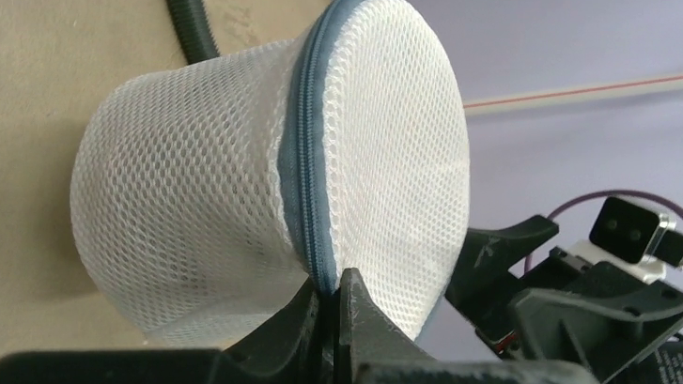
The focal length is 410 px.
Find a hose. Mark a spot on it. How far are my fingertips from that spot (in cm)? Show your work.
Where the fingertips would meet: pixel (337, 276), depth: about 14.8 cm
Hose: pixel (184, 13), depth: about 29.9 cm
Forward = object depth - fingertip depth = 29.9 - 14.8 = 15.1 cm
Right of the fingertips: about -12.2 cm
Down from the fingertips: about -17.0 cm
Distance = sqrt(forward^2 + right^2 + down^2) = sqrt(15.1^2 + (-12.2)^2 + (-17.0)^2) = 25.8 cm
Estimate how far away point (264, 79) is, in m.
0.131
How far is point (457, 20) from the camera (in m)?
0.765
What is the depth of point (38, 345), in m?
0.208
